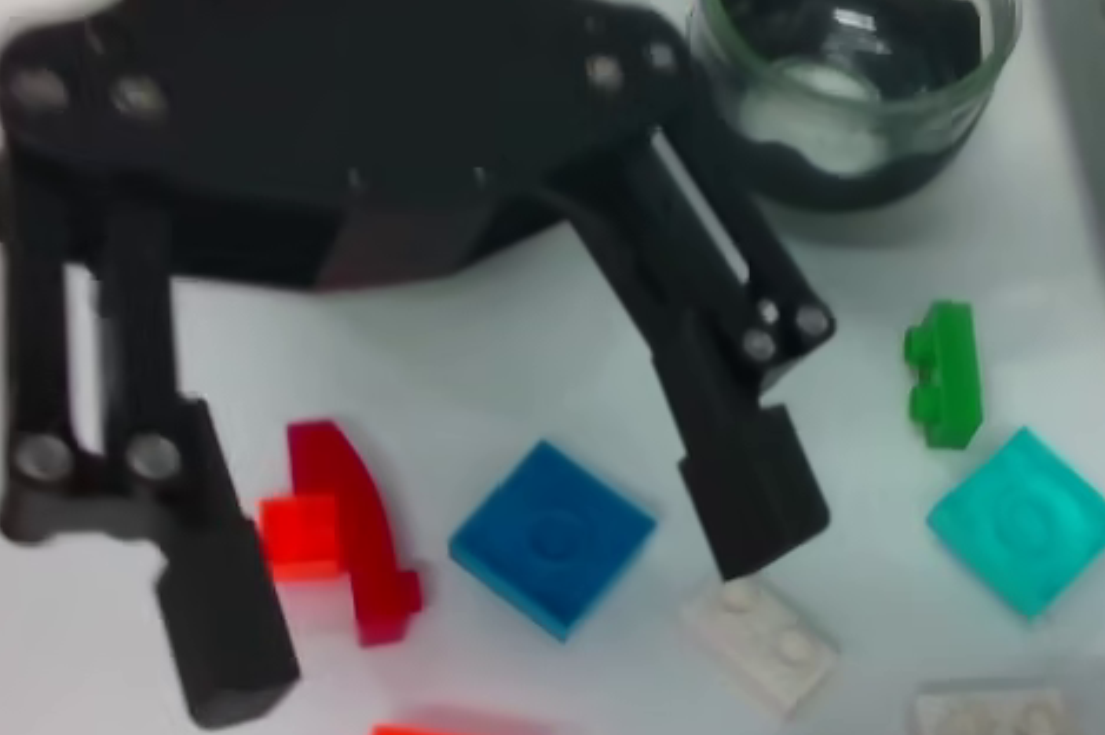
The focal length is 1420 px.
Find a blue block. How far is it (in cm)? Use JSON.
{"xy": [552, 535], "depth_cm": 30.0}
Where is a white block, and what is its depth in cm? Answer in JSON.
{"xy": [757, 644], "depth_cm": 30.5}
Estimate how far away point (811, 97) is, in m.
0.32
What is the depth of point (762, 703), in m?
0.30
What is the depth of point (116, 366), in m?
0.16
